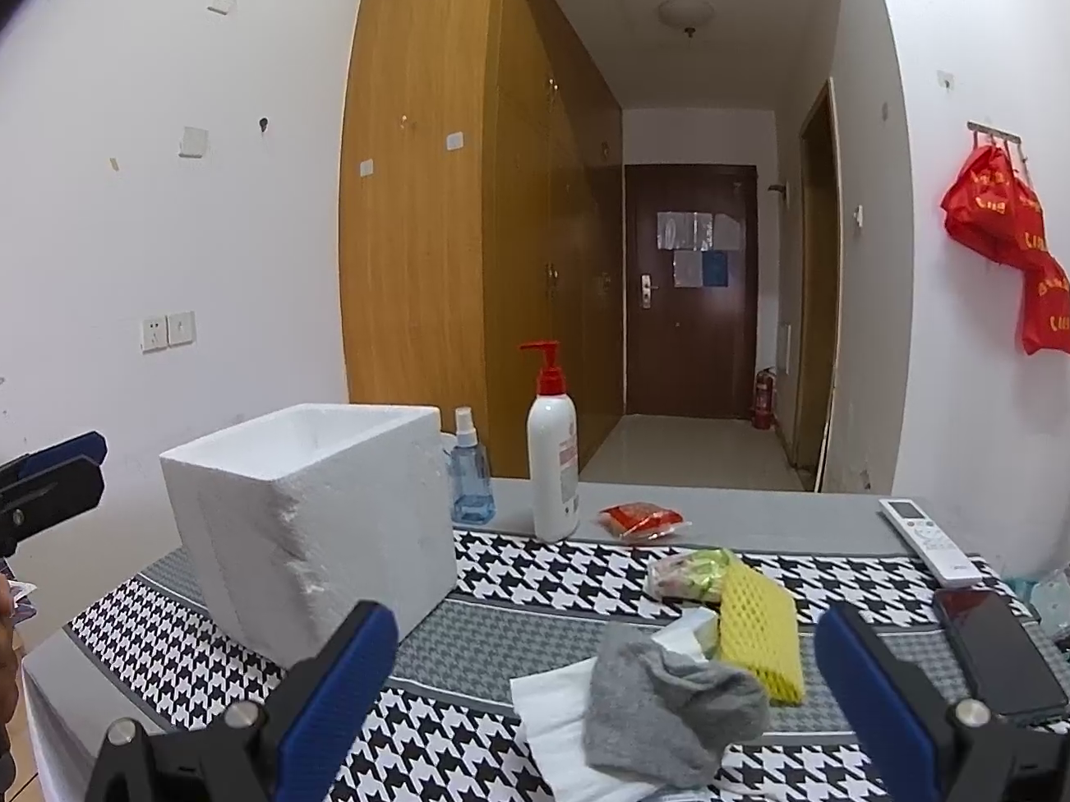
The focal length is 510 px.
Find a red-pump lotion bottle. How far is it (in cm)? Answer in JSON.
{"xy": [553, 469], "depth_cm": 48.7}
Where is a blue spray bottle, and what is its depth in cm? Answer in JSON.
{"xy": [471, 481], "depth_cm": 54.9}
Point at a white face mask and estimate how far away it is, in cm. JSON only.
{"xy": [564, 732], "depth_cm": 22.0}
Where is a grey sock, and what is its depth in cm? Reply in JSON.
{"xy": [671, 712], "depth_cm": 23.1}
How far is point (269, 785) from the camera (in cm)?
5.3
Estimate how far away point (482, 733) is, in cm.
27.0
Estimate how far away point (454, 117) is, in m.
1.310
